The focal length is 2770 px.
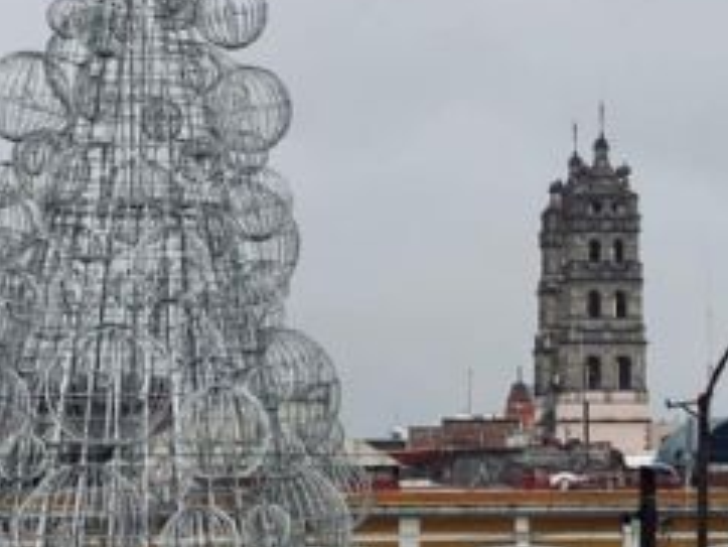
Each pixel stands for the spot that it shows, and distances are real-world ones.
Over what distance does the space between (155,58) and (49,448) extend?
474 cm

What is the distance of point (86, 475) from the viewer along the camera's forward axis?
3226 cm

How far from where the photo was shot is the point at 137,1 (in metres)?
33.3

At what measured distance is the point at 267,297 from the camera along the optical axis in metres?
35.6

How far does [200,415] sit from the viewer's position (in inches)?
1272

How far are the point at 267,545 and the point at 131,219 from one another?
427 cm

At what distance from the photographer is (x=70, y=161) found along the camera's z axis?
33.2m

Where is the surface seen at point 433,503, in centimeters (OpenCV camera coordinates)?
(121, 400, 4857)

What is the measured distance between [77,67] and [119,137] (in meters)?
1.08

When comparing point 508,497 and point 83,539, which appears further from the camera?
point 508,497

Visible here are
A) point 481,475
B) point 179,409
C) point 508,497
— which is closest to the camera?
point 179,409

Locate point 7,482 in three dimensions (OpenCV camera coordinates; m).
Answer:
(-4.16, 2.44, 33.25)

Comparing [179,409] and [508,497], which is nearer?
[179,409]

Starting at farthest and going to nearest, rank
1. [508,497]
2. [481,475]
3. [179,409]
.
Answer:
1. [481,475]
2. [508,497]
3. [179,409]

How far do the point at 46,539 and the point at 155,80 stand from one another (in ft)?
18.1

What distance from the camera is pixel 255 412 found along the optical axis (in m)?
33.2

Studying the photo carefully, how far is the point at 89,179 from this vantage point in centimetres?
3313

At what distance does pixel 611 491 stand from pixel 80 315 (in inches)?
757

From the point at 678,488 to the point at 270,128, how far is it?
838 inches

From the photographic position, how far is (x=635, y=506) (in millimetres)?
47750

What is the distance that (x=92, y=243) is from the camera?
108 ft

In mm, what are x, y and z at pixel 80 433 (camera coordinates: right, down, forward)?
(-3286, 1858, 32890)

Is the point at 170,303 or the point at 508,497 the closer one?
the point at 170,303
